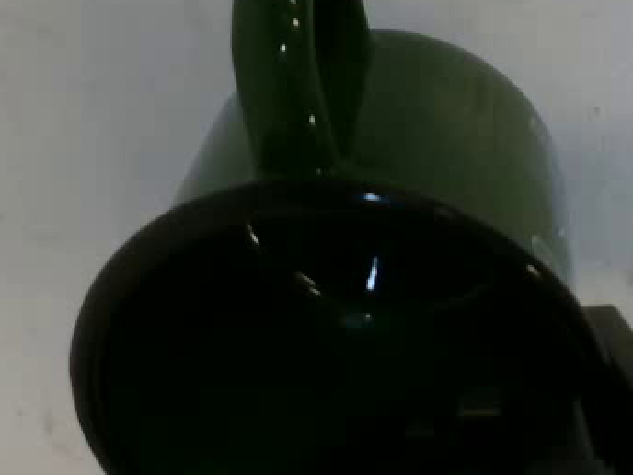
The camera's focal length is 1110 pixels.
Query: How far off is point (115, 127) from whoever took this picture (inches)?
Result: About 11.6 inches
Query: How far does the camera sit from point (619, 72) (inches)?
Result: About 10.1 inches
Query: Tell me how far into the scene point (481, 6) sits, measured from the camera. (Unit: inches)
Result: About 10.5 inches
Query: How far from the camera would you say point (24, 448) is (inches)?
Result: About 12.3 inches
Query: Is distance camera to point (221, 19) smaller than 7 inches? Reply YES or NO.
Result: NO
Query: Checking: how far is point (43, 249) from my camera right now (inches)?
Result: About 12.0 inches
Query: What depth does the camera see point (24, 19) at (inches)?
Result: About 11.9 inches
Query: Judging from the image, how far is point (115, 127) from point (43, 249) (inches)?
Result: About 1.5 inches
